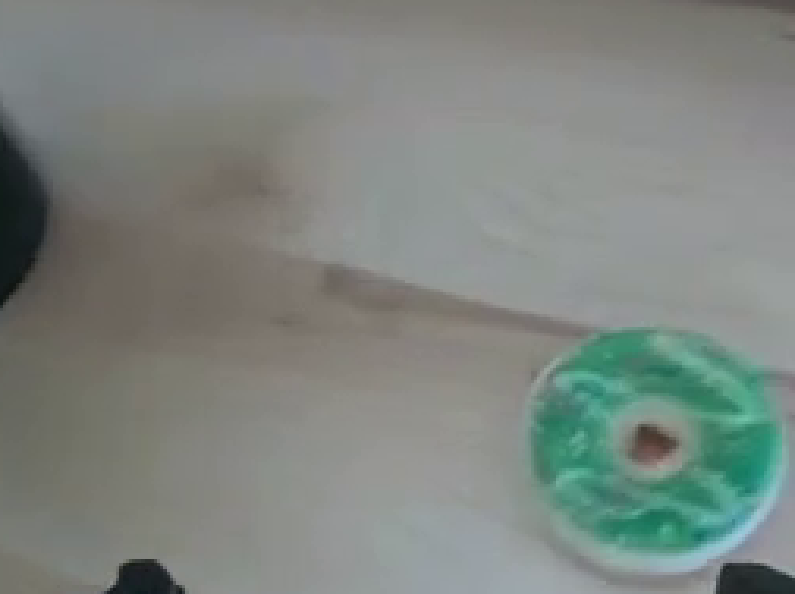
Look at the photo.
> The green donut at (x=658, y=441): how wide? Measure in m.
Probably around 0.048 m.
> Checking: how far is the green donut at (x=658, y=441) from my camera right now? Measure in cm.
Somewhere near 20.4 cm.
